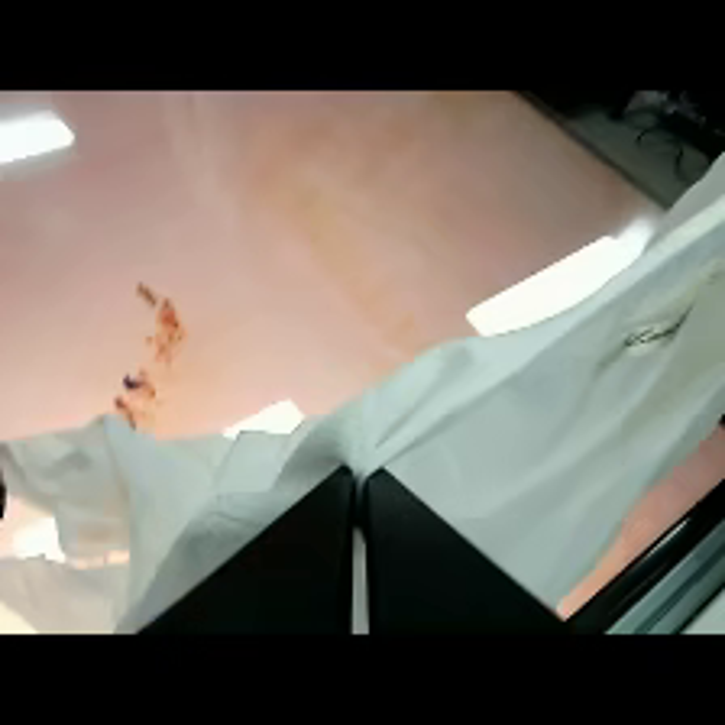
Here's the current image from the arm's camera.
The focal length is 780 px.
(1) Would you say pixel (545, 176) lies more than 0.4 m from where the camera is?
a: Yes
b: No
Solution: a
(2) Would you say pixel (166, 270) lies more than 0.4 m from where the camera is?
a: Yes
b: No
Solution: a
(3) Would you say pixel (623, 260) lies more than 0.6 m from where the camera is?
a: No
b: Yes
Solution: b
